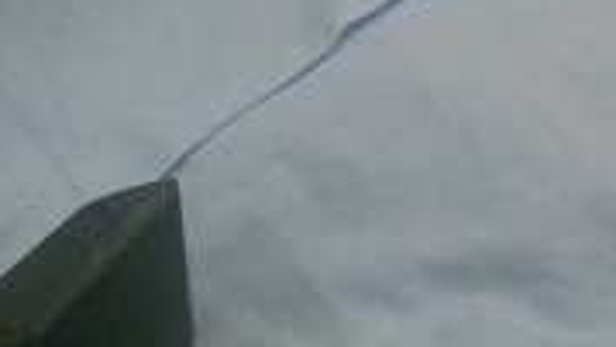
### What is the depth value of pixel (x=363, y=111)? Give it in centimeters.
Roughly 10.4 cm.

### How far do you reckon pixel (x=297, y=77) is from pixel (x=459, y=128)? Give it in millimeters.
Roughly 25 mm.

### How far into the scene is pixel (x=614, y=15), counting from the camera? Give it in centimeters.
Roughly 11.1 cm.

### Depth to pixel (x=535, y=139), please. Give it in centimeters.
Roughly 9.8 cm.

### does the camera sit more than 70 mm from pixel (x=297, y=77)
Yep.

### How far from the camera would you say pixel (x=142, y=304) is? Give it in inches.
Roughly 3.2 in.

